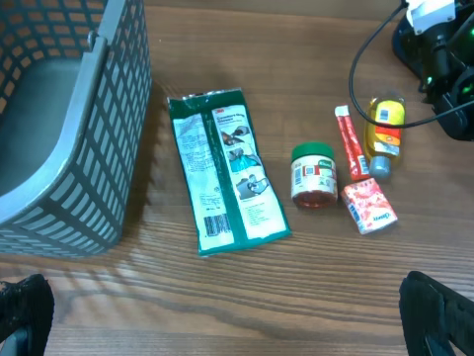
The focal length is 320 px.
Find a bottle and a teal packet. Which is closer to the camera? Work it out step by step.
Bottle: at (385, 110), depth ~ 54.3 cm
Teal packet: at (236, 207), depth ~ 48.7 cm
Comparison: 48.7 < 54.3
Closer to the camera: teal packet
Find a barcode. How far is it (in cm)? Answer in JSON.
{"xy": [216, 222], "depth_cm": 47.4}
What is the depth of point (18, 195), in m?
0.197
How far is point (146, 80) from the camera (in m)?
0.505
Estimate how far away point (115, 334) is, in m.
0.421
